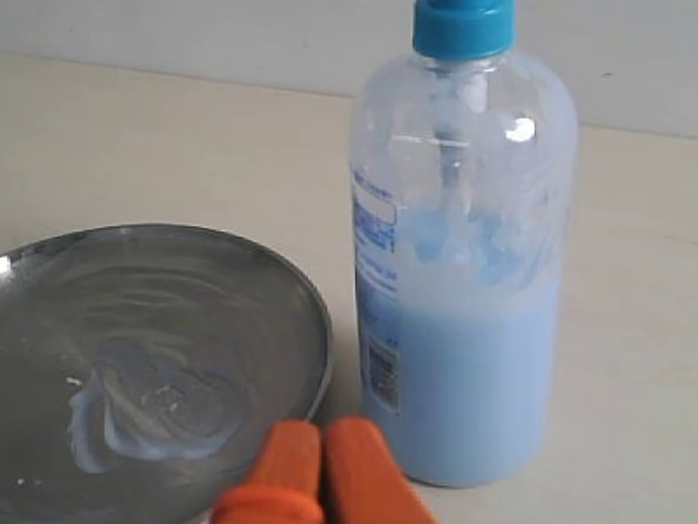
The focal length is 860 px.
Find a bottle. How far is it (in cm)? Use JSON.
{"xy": [462, 256], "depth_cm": 32.1}
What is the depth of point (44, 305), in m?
0.526
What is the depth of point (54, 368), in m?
0.481
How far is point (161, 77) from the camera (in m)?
0.829
